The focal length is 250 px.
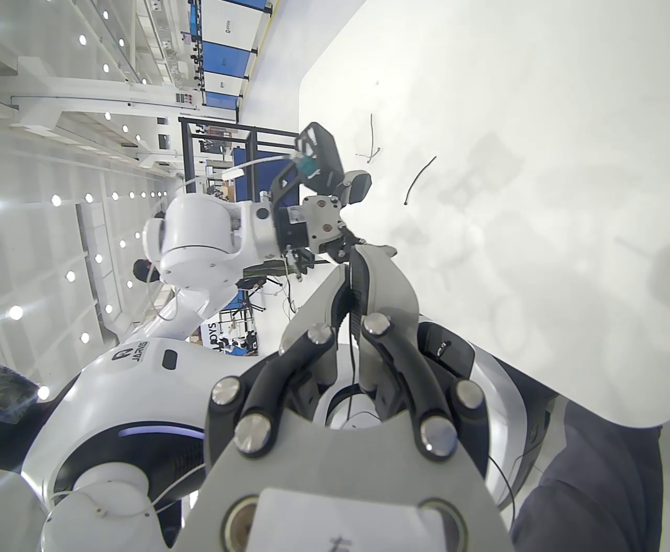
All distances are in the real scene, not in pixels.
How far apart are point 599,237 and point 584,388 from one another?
0.472ft

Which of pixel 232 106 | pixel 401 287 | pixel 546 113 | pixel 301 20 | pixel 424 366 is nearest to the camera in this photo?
pixel 424 366

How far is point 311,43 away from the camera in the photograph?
2310mm

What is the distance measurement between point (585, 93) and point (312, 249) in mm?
309

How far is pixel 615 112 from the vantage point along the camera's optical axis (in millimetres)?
195

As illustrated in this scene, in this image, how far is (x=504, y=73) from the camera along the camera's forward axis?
0.901 ft

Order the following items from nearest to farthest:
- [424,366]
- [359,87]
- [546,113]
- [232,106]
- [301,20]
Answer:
[424,366] → [546,113] → [359,87] → [301,20] → [232,106]

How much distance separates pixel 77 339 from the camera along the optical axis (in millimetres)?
4105

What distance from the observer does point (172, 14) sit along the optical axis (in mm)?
3724

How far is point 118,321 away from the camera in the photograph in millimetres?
5200

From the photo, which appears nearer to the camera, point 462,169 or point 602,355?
point 602,355

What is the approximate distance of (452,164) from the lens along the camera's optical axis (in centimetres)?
34.9

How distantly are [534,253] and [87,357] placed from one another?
257.83 inches

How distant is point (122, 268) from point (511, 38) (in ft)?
23.460

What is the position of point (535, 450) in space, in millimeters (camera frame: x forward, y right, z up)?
(727, 590, -566)

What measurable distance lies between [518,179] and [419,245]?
0.550 ft

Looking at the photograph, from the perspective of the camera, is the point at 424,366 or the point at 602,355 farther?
the point at 602,355

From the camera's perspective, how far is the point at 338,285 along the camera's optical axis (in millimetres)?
111

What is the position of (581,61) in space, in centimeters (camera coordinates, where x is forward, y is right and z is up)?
(21.1, 21.9, 18.8)

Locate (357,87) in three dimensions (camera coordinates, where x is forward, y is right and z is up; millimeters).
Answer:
(543, 36, 393)

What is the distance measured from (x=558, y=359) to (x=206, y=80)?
240.72 inches

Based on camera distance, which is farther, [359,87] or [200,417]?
[359,87]

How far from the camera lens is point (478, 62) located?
0.301 m
